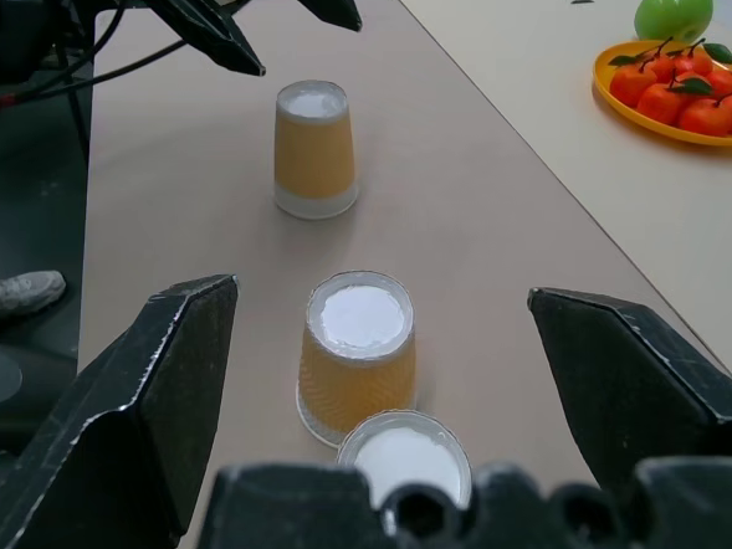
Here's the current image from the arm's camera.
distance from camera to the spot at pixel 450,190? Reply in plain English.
Looks like 429 mm.
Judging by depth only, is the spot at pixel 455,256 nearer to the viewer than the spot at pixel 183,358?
No
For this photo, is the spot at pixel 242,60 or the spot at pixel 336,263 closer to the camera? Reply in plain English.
The spot at pixel 242,60.
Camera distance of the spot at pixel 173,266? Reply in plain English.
Roughly 356 mm from the viewpoint.
